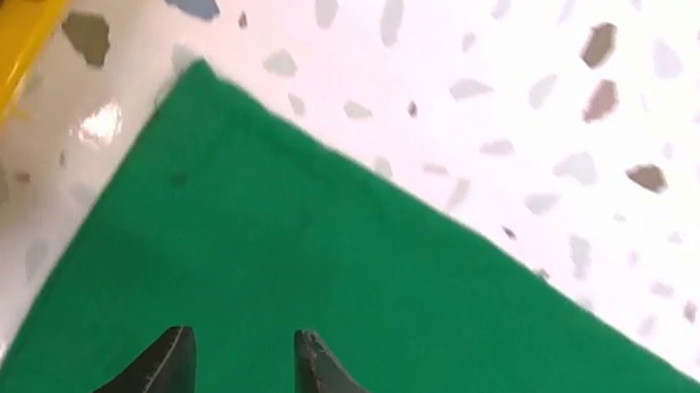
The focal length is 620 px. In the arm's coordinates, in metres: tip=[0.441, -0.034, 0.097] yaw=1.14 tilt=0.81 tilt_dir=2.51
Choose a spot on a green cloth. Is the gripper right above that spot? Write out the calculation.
Green cloth: at (232, 229)
Spot straight below the gripper: (207, 296)
Gap right in the picture ≈ 0.009 m
Gap up in the picture ≈ 0.024 m
Picture right, in the arm's axes = (cos(yaw), sin(yaw)) = (cos(1.14), sin(1.14)) = (0.418, 0.909)
Picture up, in the arm's axes = (-sin(yaw), cos(yaw)) = (-0.909, 0.418)
Move = gap right × picture right + gap up × picture up = 0.009 × (0.418, 0.909) + 0.024 × (-0.909, 0.418) = (-0.018, 0.018) m
Target = tip + move = (0.441, -0.034) + (-0.018, 0.018) = (0.423, -0.016) m
Distance to move = √((-0.018)² + 0.018²) = 0.025 m
Lined up (within 0.02 m)? 0.025 ≥ 0.02, so no
